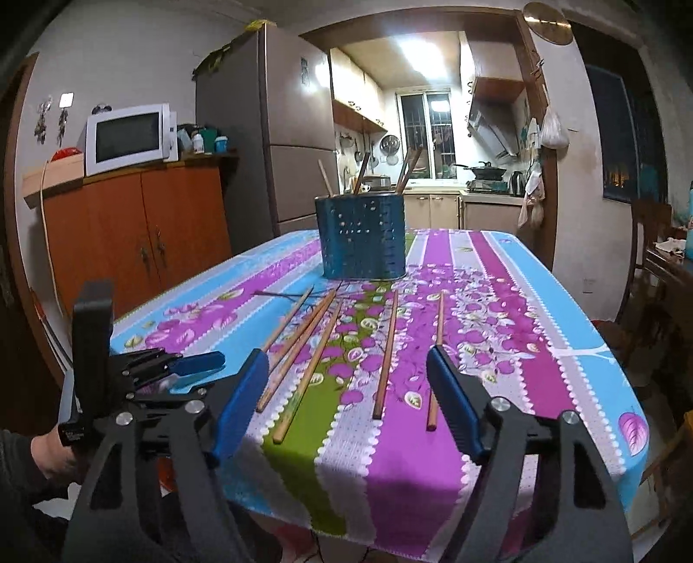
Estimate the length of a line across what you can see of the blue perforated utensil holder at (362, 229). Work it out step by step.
Real size: about 14.0 cm
Edges: (320, 239), (404, 235)
Apparent size = sqrt((404 - 320)^2 + (239 - 235)^2) = 84 px
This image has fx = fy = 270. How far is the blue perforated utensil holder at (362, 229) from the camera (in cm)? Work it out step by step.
Depth = focal length * real size / apparent size = 270 * 14.0 / 84 = 45.0 cm
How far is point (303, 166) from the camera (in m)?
1.19
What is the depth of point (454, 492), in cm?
11.5
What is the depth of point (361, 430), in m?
0.17
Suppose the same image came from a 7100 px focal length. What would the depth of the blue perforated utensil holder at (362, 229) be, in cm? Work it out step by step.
Depth = focal length * real size / apparent size = 7100 * 14.0 / 84 = 1183.3 cm
